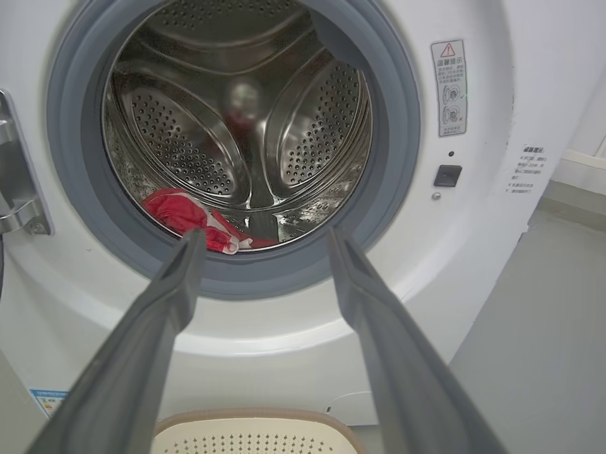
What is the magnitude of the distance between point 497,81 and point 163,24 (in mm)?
549

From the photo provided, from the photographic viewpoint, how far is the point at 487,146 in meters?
0.301

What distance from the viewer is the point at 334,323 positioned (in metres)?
0.409

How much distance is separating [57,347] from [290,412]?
1.037 feet

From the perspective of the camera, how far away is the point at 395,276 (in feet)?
1.254

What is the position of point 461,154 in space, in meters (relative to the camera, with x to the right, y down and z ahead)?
(0.152, -0.070, 0.309)

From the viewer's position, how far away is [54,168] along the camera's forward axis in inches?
10.40

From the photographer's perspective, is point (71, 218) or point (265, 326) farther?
point (265, 326)

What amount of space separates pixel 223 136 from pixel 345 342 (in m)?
0.472

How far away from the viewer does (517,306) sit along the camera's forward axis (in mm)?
879

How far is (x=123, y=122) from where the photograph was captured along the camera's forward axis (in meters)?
0.603

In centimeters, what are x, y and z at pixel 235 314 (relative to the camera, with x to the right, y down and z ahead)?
(-8.6, 11.1, 38.7)

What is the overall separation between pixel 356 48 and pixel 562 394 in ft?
2.598

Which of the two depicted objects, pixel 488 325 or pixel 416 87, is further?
pixel 488 325

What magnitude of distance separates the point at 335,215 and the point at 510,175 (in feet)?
0.607

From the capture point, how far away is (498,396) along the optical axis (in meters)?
0.651

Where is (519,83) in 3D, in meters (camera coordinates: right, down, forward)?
(0.175, -0.117, 0.259)

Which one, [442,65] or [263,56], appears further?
[263,56]

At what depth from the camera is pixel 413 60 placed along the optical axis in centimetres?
25.8

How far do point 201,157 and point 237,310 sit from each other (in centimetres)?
41.6

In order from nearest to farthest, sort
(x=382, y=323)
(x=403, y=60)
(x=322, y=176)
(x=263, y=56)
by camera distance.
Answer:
(x=382, y=323) < (x=403, y=60) < (x=263, y=56) < (x=322, y=176)

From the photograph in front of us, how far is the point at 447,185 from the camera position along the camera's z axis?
32.4 cm

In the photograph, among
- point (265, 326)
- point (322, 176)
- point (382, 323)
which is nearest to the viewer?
point (382, 323)
